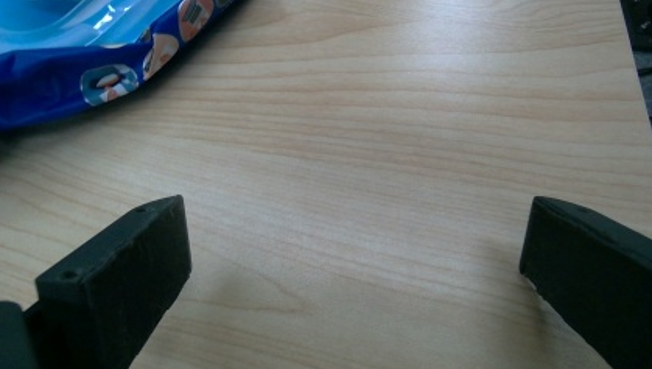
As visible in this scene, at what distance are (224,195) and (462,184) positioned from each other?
0.082m

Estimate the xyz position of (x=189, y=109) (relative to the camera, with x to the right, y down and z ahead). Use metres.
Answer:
(-0.058, -0.031, 0.142)

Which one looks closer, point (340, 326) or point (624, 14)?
point (340, 326)

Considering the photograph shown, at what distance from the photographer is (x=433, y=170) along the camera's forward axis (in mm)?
116

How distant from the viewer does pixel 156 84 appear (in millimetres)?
152

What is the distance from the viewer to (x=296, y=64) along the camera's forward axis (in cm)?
15.0

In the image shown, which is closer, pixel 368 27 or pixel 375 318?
pixel 375 318

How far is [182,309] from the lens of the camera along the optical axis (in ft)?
0.329

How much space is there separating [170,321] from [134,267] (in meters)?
0.043

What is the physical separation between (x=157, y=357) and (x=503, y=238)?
0.349ft

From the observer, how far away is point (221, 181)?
0.123 metres

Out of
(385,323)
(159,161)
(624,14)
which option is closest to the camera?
(385,323)

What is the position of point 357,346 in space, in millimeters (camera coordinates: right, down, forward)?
(8, 44, 91)

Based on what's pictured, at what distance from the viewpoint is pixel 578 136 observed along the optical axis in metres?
0.119

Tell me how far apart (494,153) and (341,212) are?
0.188ft

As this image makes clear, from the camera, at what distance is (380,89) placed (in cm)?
13.8

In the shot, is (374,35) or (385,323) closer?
(385,323)

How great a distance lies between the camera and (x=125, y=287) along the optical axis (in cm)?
6.2

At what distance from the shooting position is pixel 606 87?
12.9 centimetres

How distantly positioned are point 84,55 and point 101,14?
3.5 cm

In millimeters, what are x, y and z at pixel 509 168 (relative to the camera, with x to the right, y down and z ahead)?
(62, -5, 114)

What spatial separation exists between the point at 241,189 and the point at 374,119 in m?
0.056

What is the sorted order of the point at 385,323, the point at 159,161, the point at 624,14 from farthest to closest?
the point at 624,14
the point at 159,161
the point at 385,323
